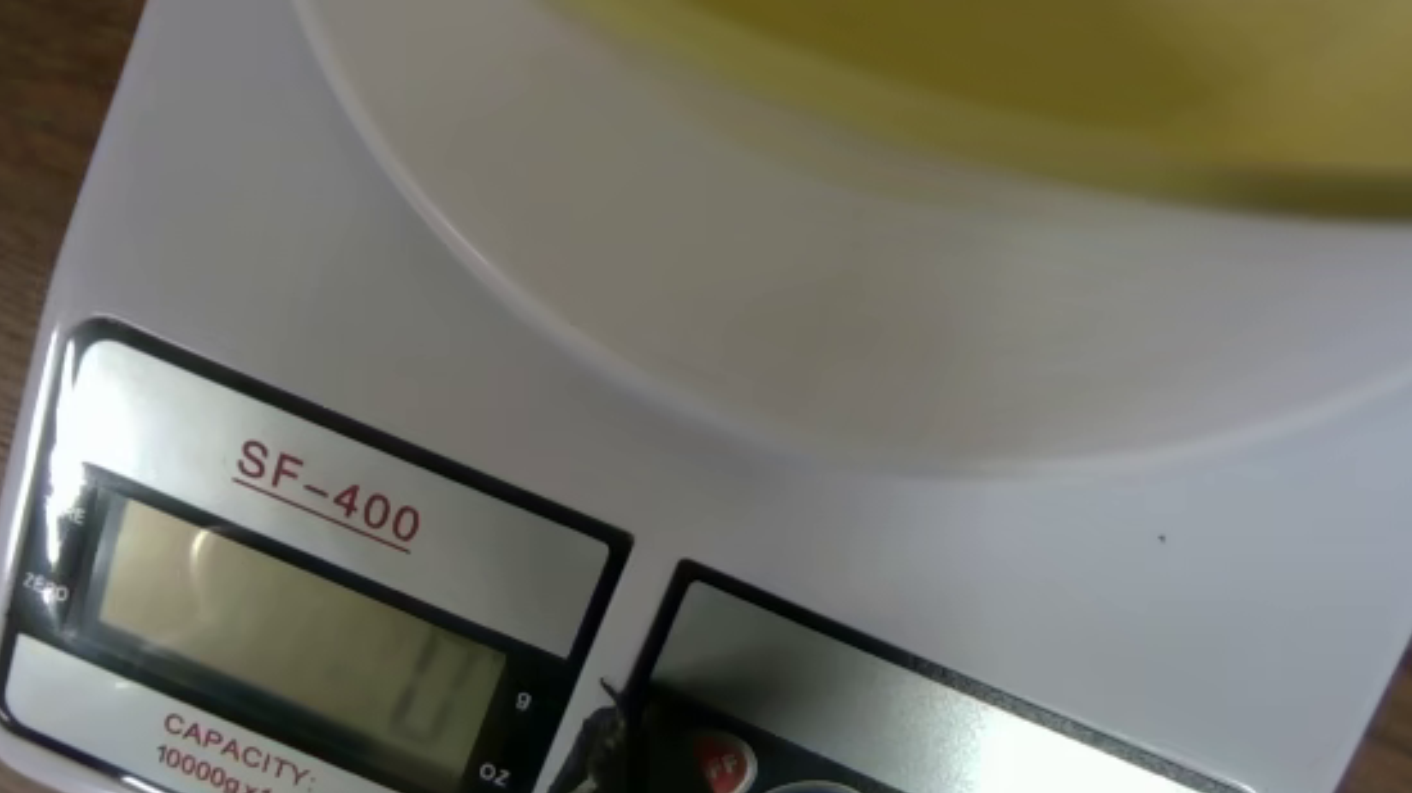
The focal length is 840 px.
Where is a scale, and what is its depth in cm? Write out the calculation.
Location: (1015, 686)
Opposite edges: (32, 372), (1340, 773)
Apparent span = √((1340 − 32)² + (773 − 372)²) = 1368 px
True span ≈ 15.3 cm
Distance from the camera = focal length × true span / apparent span = 840 × 15.3 / 1368 = 9.4 cm
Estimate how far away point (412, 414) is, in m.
0.092
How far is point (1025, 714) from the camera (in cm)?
9.0
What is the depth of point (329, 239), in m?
0.091
